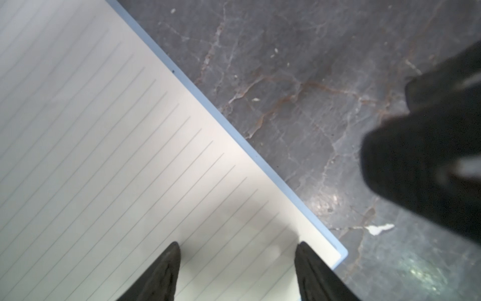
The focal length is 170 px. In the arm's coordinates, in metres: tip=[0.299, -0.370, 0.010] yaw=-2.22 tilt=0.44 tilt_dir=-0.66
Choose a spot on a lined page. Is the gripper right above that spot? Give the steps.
Lined page: pixel (126, 173)
Where the gripper would land: (239, 243)
Gap right in the image ≈ -0.066 m
Gap up in the image ≈ 0.039 m
Image right, in the arm's axes = (cos(yaw), sin(yaw)) = (cos(-2.22), sin(-2.22)) = (-0.605, -0.797)
Image up, in the arm's axes = (-sin(yaw), cos(yaw)) = (0.797, -0.605)
Move = gap right * image right + gap up * image up = -0.066 * (-0.605, -0.797) + 0.039 * (0.797, -0.605) = (0.071, 0.029) m
Target = tip + move = (0.299, -0.370) + (0.071, 0.029) = (0.370, -0.341) m
Distance to move = sqrt(0.071^2 + 0.029^2) = 0.077 m
Lined up (within 0.02 m)? 0.077 >= 0.02, so no
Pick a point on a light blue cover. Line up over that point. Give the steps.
Light blue cover: pixel (164, 60)
Where the gripper would land: (239, 243)
Gap right in the image ≈ -0.043 m
Gap up in the image ≈ 0.099 m
Image right, in the arm's axes = (cos(yaw), sin(yaw)) = (cos(-2.22), sin(-2.22)) = (-0.605, -0.797)
Image up, in the arm's axes = (-sin(yaw), cos(yaw)) = (0.797, -0.605)
Move = gap right * image right + gap up * image up = -0.043 * (-0.605, -0.797) + 0.099 * (0.797, -0.605) = (0.105, -0.026) m
Target = tip + move = (0.299, -0.370) + (0.105, -0.026) = (0.404, -0.396) m
Distance to move = sqrt(0.105^2 + (-0.026)^2) = 0.108 m
Lined up before the move (within 0.02 m)? 0.108 >= 0.02, so no
